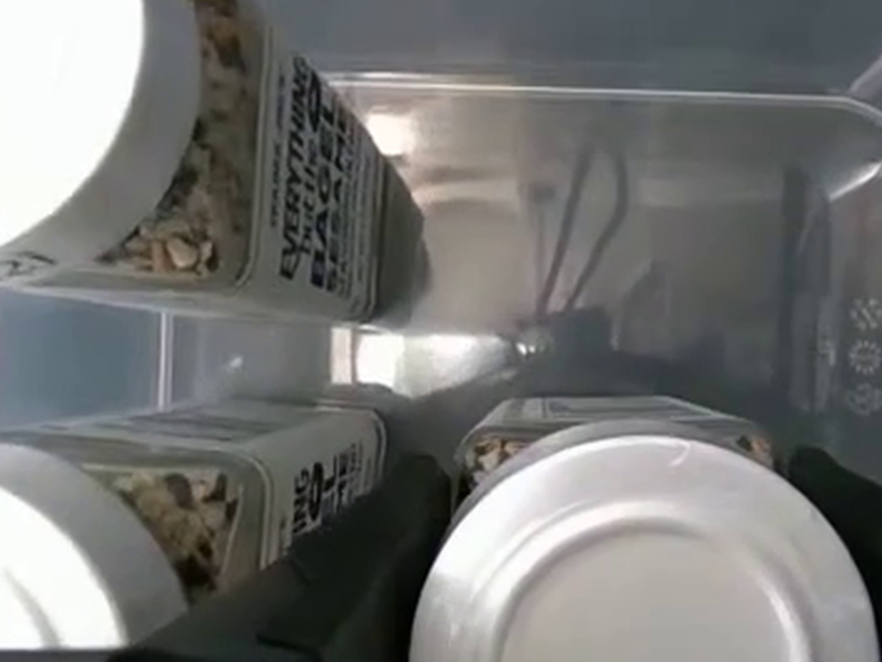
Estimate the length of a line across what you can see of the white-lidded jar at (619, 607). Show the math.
Actual size ~ 4.2 cm
Opposite edges: (419, 607), (870, 607)
Size in the image = 870 - 419 = 451 px
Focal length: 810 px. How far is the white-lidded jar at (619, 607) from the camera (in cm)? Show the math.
Depth = focal length * actual size / size in the image = 810 * 4.2 / 451 = 7.5 cm
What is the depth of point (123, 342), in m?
0.18
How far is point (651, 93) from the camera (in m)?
0.18
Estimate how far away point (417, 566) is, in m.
0.08
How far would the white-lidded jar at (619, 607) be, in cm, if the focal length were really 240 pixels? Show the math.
Depth = focal length * actual size / size in the image = 240 * 4.2 / 451 = 2.2 cm
